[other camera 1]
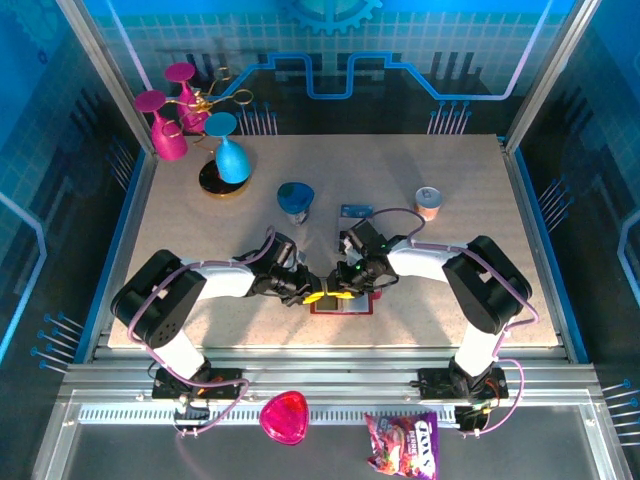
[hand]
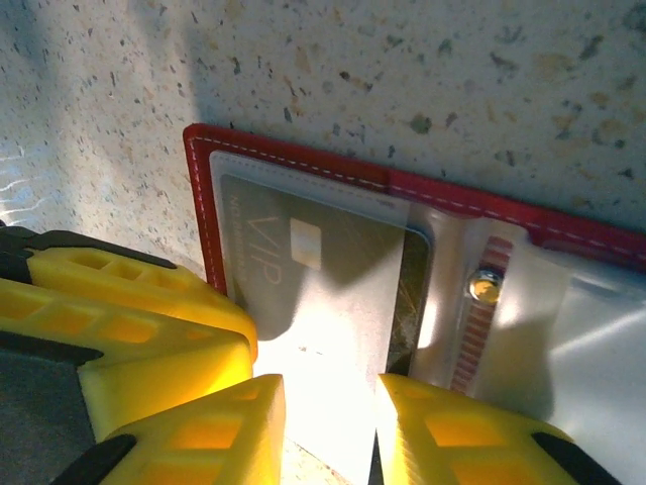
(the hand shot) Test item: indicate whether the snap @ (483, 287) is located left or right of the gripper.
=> right
